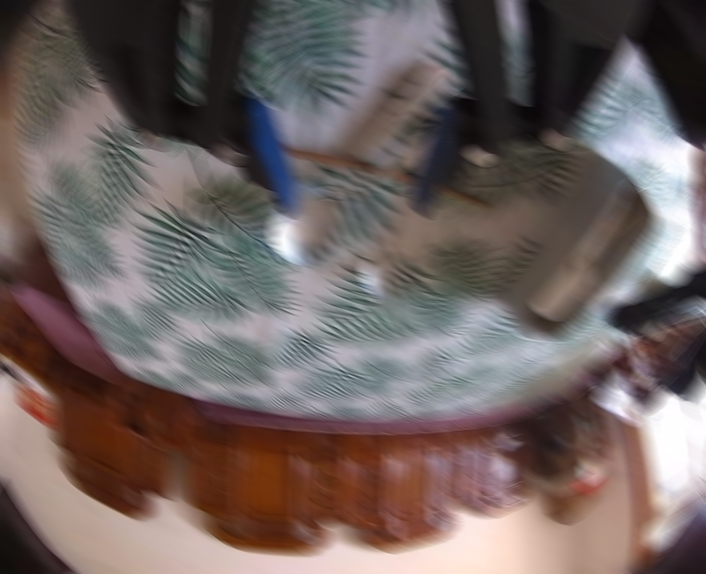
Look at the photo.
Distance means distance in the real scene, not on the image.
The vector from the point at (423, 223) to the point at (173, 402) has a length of 32.4 in.
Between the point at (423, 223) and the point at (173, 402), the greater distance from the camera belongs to the point at (173, 402).
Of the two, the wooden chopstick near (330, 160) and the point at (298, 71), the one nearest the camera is the point at (298, 71).
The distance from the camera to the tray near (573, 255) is 7.2 in.
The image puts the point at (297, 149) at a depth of 6.6 in.
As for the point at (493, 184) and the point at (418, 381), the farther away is the point at (418, 381).
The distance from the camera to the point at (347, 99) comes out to 5.7 in.
